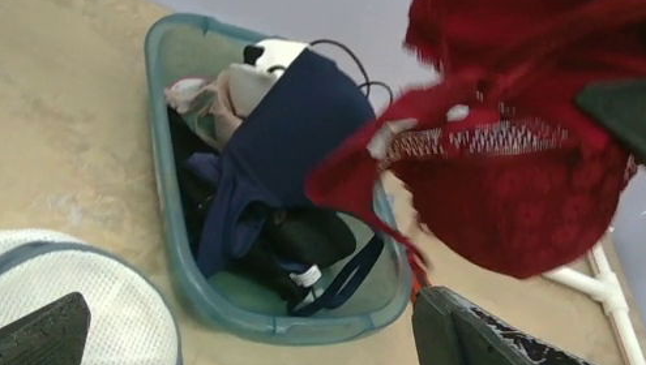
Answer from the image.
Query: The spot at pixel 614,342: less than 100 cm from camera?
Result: Yes.
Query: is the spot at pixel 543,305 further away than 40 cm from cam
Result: Yes.
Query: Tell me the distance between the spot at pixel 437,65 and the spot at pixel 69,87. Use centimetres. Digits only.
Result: 41.3
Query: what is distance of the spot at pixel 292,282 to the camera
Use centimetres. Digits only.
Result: 50.2
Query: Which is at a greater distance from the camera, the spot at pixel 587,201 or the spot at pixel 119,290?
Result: spot at pixel 119,290
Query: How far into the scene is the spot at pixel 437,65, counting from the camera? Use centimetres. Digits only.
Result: 30.7
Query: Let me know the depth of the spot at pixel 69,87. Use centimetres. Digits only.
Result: 56.4
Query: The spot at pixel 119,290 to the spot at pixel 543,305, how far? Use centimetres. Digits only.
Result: 61.4
